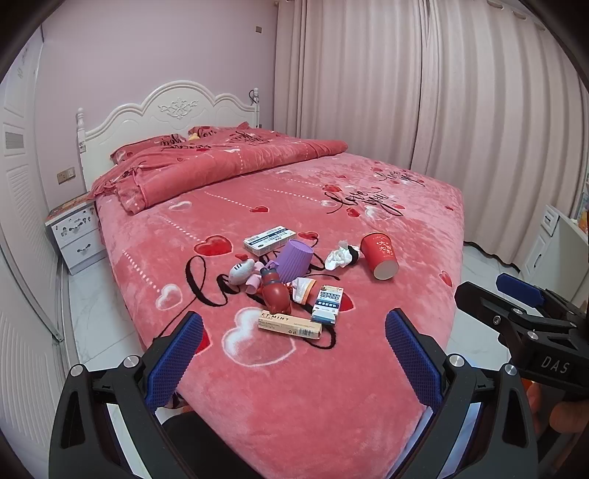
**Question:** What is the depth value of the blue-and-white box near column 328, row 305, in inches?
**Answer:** 13.0 in.

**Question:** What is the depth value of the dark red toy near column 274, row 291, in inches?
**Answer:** 13.5 in.

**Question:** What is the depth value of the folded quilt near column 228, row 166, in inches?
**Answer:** 36.7 in.

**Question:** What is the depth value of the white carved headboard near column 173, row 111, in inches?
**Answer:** 59.1 in.

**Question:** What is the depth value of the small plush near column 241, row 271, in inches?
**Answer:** 14.7 in.

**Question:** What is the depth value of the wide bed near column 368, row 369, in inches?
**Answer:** 10.3 in.

